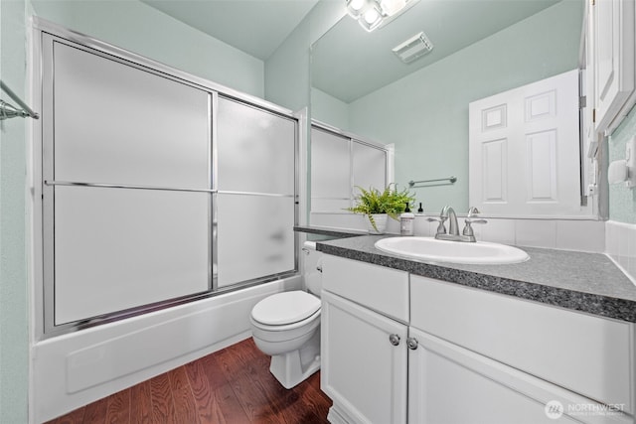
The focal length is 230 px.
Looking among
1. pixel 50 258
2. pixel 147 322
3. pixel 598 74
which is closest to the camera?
pixel 598 74

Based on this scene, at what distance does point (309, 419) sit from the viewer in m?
1.10

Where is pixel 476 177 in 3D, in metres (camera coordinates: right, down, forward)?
(0.73, -0.16, 1.06)

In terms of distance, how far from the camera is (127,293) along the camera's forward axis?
135cm

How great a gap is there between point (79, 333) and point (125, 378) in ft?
1.19

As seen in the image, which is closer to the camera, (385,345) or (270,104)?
(385,345)

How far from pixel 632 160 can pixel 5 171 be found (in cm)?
181

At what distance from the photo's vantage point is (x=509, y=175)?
973 millimetres

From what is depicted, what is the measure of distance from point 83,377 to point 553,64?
255 cm

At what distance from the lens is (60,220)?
45.7 inches

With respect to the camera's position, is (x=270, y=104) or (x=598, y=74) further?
(x=270, y=104)

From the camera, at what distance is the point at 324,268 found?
1026 mm

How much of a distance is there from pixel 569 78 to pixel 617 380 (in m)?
1.00

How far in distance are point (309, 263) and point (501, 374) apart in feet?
3.99

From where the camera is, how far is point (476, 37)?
107cm

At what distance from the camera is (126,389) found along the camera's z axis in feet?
4.22

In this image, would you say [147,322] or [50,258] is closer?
[50,258]

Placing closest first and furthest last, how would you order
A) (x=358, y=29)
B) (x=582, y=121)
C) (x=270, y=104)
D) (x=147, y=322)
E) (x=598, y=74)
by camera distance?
1. (x=598, y=74)
2. (x=582, y=121)
3. (x=147, y=322)
4. (x=358, y=29)
5. (x=270, y=104)

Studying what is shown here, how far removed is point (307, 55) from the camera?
6.43 feet

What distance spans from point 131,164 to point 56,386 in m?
1.17

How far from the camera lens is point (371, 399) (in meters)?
0.84

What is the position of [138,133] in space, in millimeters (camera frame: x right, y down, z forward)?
(-1091, -477, 1396)

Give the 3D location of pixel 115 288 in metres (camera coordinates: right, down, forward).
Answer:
(-1.15, 0.44, 1.31)
